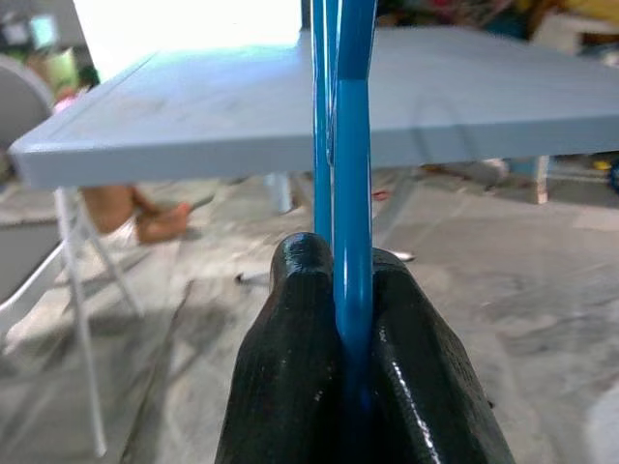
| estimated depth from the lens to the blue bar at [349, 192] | 2.7 inches |
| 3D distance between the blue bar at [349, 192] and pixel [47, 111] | 38.2 inches |
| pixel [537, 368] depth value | 38.6 inches |
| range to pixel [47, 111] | 32.2 inches |
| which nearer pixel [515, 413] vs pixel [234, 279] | Pixel [515, 413] |
